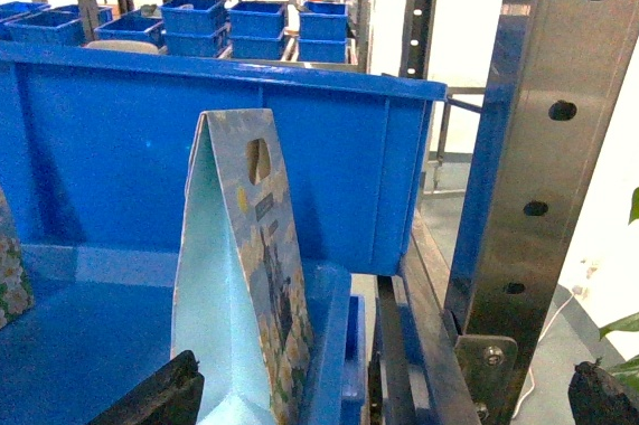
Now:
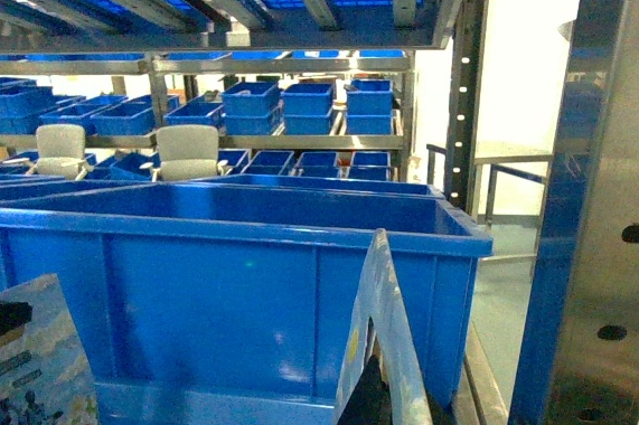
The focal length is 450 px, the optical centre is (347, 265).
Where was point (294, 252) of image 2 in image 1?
[238, 90]
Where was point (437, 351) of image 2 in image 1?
[386, 210]
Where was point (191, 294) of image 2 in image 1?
[125, 140]
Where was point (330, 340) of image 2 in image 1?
hidden
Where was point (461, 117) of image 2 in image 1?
[417, 14]
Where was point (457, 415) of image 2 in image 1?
[404, 274]
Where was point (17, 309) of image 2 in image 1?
out of view
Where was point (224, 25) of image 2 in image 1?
out of view
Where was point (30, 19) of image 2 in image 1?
out of view
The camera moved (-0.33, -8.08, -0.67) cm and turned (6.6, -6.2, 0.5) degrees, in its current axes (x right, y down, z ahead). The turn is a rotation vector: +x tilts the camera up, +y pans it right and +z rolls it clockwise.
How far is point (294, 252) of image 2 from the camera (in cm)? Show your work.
Match in image 1: (238, 90)
Lens distortion: small
Corrected for the turn = (238, 90) rotated by (-6.6, 6.2, -0.5) degrees = (290, 151)
Shift in y = 151 - 252 = -101 px
Pixels from centre = 151 - 265 = -114 px
Depth = (focal length * move down - pixels from centre * move ahead) / shift = (450 * (-8.08) - (-114) * (-0.67)) / (-101) = (-3636 - 76.38) / (-101) = -3712.38 / (-101) = 36.8 cm
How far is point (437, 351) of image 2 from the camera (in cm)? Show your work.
Match in image 1: (386, 210)
Lens distortion: small
Corrected for the turn = (386, 210) rotated by (-6.6, 6.2, -0.5) degrees = (435, 261)
Shift in y = 261 - 351 = -90 px
Pixels from centre = 261 - 265 = -4 px
Depth = (focal length * move down - pixels from centre * move ahead) / shift = (450 * (-8.08) - (-4) * (-0.67)) / (-90) = (-3636 - 2.68) / (-90) = -3638.68 / (-90) = 40.4 cm
